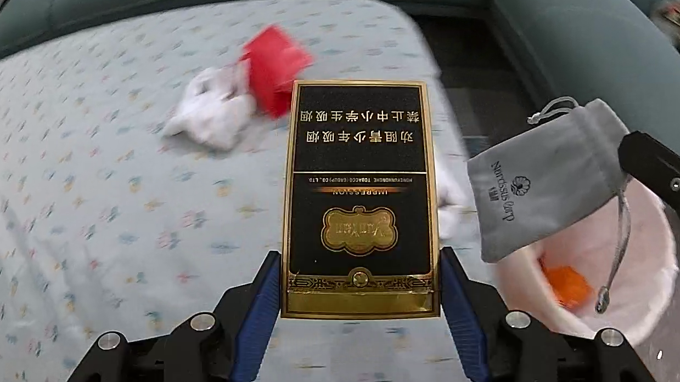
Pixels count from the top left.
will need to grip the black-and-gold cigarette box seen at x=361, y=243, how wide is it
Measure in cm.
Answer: 5.3 cm
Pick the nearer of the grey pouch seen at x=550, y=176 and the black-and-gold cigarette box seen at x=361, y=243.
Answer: the black-and-gold cigarette box
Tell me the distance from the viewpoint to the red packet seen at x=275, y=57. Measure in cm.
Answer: 32.6 cm
